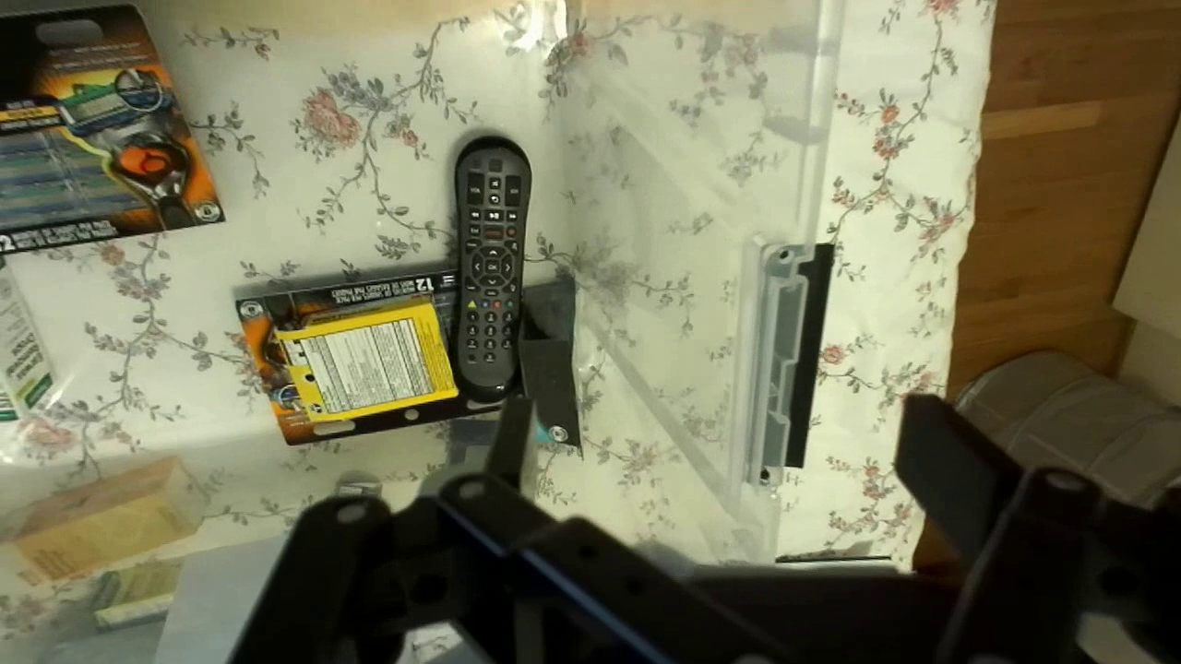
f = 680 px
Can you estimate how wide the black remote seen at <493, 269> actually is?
0.046 m
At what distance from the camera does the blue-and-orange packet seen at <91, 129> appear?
0.399 m
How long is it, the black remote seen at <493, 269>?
0.198 m
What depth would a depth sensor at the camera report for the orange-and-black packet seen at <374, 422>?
0.543 m
